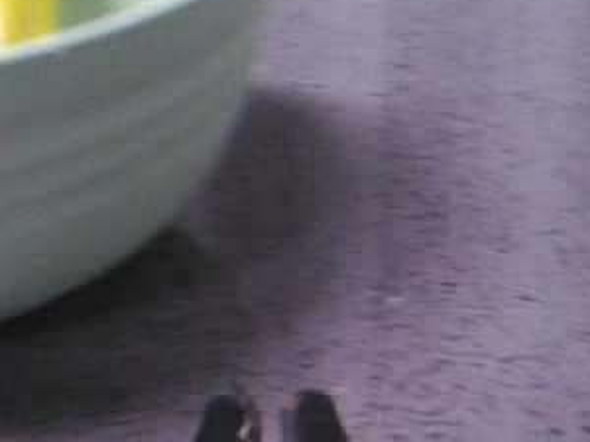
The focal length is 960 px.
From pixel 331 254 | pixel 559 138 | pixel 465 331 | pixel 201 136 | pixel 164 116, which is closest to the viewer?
pixel 164 116

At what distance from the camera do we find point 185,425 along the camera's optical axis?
0.723 feet

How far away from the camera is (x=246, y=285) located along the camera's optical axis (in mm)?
266

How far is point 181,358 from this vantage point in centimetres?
24.1

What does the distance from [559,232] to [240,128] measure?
123 mm

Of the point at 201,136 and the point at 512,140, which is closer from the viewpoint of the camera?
the point at 201,136

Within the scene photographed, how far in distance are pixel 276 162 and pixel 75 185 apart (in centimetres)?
13.7

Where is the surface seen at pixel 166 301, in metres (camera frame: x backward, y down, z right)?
(-0.261, 0.022, -0.035)

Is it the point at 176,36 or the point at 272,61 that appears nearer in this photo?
the point at 176,36

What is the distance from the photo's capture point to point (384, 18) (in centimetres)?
43.9

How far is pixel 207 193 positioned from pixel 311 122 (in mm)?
61

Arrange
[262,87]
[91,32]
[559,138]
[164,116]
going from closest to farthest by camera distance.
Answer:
1. [91,32]
2. [164,116]
3. [559,138]
4. [262,87]

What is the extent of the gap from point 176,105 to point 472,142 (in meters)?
0.156

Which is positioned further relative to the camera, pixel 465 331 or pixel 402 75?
pixel 402 75

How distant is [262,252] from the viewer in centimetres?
28.0

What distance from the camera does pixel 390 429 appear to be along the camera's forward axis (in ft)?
0.713

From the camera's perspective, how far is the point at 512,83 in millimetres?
373

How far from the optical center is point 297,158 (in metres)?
0.329

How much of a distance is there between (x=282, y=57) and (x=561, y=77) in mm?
112

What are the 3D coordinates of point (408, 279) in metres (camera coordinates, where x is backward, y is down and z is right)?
(-0.266, 0.016, 0.031)

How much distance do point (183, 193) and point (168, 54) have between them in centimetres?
5.2

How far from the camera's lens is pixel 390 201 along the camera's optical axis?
30.1 cm

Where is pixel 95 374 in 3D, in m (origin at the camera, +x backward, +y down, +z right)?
(-0.237, 0.038, -0.049)
